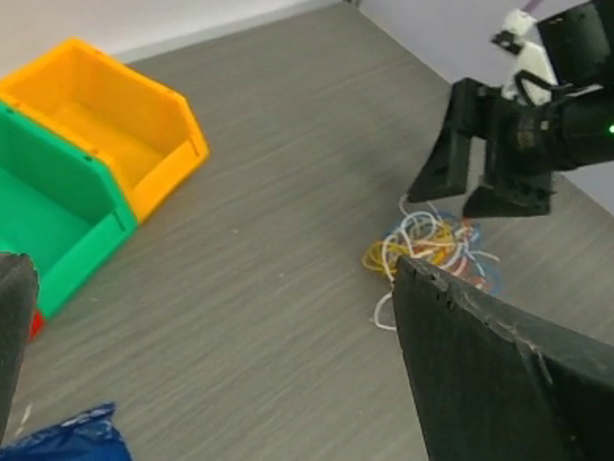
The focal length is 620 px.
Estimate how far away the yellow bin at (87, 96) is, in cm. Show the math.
True span ≈ 18.3 cm
Opposite edges: (42, 56), (184, 178)
Span in the image = sqrt((184 - 42)^2 + (178 - 56)^2) = 187 px
Depth = focal length * true span / span in the image = 620 * 18.3 / 187 = 60.7 cm
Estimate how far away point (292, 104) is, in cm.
74.9
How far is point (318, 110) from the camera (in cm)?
75.2
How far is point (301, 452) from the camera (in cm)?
47.5
